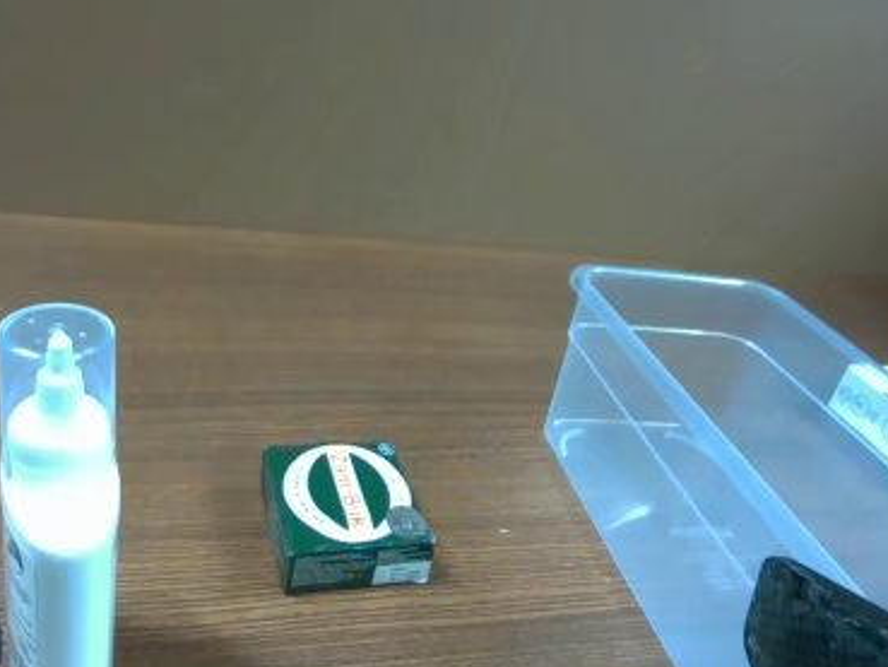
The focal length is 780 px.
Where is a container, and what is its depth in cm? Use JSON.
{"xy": [725, 475], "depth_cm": 27.8}
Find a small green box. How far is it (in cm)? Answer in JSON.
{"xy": [352, 535], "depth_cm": 31.7}
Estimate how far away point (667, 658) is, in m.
0.32
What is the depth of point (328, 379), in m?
0.45
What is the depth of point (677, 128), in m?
0.64
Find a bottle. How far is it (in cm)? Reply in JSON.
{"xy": [56, 340], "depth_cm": 20.4}
